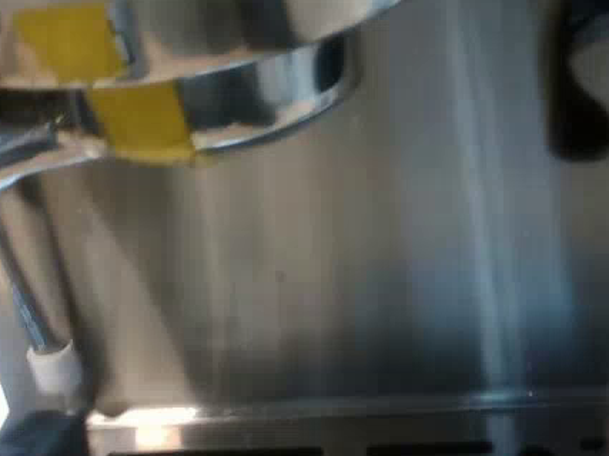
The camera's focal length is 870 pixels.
How far does the spot at x=139, y=210 lie from the point of view of this shot, in centimetres? Just the number.
Answer: 24
How far is the spot at x=277, y=151 from me, looking through this camera, in centimetres? Just the number.
Answer: 23
Depth estimate for the spot at x=54, y=376, please. Measure in centimetres. Just the number.
Answer: 26
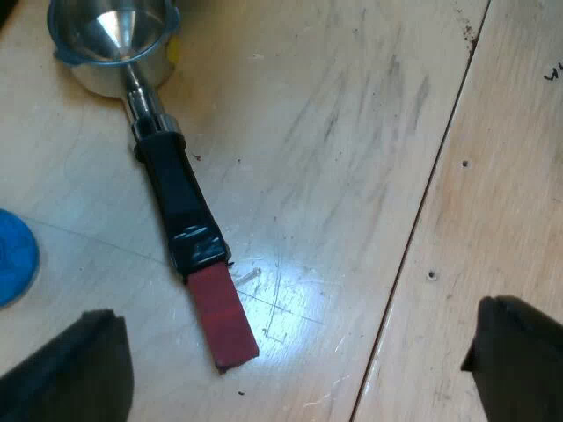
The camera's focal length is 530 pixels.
How far does the spot at x=223, y=181 lie from the point of view of this shot, in centimetres? Just the number.
Answer: 29
How far is the spot at x=442, y=378 from me, looking through this camera, in centimetres? Just the number.
Answer: 27
Depth estimate for the spot at x=530, y=92, please. Measure in centimetres. Just the number.
Answer: 33
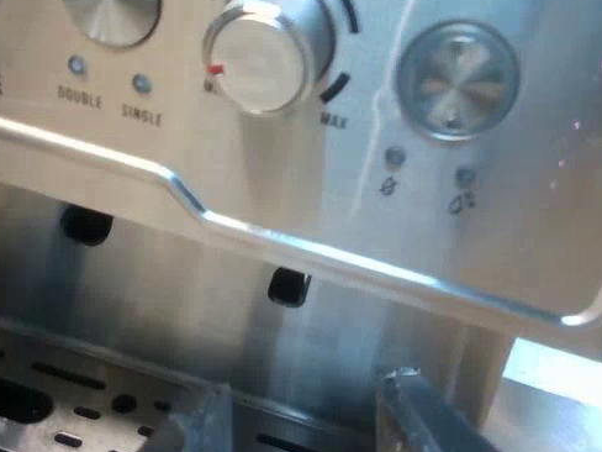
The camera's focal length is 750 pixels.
How far does the spot at x=15, y=361 lie from the point of view of this shot, in centimetres? Just the number.
Answer: 34
How far is the spot at x=506, y=90 from me, looking through this camera, in centimetres? Just the number.
Answer: 13
Depth estimate for the spot at x=476, y=90, please. Measure in centimetres. Just the number.
Answer: 13
